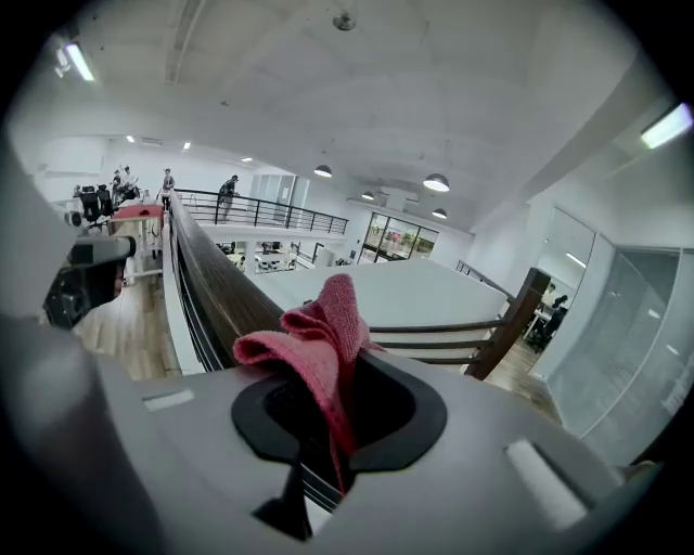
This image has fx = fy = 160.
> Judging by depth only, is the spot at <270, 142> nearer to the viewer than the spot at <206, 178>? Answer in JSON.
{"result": true}
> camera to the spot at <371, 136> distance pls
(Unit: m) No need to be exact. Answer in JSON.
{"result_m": 3.2}
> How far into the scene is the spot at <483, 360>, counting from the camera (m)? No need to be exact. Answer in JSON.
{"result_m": 1.0}
